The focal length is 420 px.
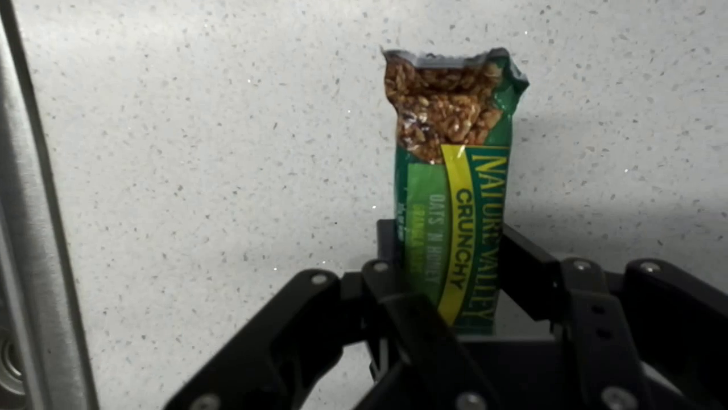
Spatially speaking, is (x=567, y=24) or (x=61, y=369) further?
(x=61, y=369)

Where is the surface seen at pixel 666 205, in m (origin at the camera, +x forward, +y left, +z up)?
(0.211, -0.152, -0.003)

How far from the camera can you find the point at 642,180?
210 mm

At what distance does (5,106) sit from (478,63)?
254 mm

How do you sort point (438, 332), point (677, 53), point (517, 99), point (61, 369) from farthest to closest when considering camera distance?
point (61, 369) > point (677, 53) > point (517, 99) > point (438, 332)

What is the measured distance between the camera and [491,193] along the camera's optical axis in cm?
13.6

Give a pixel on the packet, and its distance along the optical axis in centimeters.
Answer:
(455, 147), 13.3 centimeters

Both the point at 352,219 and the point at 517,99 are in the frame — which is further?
the point at 352,219

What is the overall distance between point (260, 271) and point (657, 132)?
219mm

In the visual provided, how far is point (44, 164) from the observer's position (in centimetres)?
23.4

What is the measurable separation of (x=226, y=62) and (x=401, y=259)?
0.474ft

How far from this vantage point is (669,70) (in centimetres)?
19.9

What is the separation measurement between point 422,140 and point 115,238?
19.8 centimetres

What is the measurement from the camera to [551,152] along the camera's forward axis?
0.211 metres

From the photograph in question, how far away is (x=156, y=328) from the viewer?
9.72 inches

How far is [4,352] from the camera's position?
259 millimetres

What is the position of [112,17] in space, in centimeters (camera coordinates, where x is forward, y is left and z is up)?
(21.6, 13.2, 9.5)

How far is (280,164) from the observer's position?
8.77 inches
